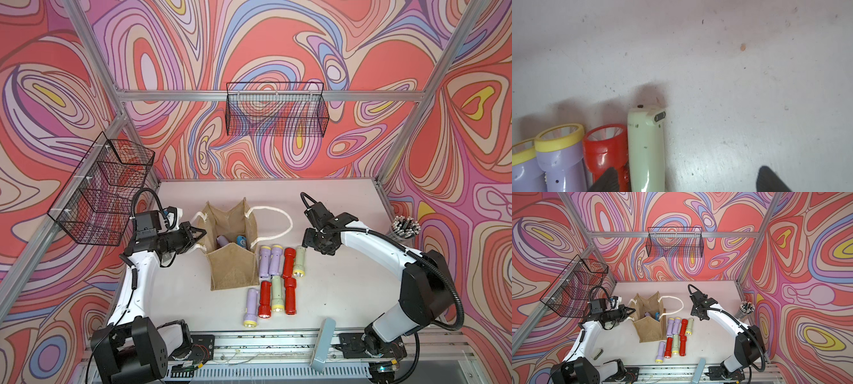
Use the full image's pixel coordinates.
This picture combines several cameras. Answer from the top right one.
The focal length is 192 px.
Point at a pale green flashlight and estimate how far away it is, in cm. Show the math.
Location: (646, 158)
Edges: (629, 172), (665, 172)
Apparent size = 665 - 629 = 36 px
Real size: about 3.5 cm
Depth = focal length * real size / apparent size = 192 * 3.5 / 36 = 18.7 cm
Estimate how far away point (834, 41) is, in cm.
20.2
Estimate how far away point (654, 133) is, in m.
0.190
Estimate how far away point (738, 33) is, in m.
0.210
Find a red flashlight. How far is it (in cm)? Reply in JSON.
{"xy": [605, 149], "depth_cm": 18.6}
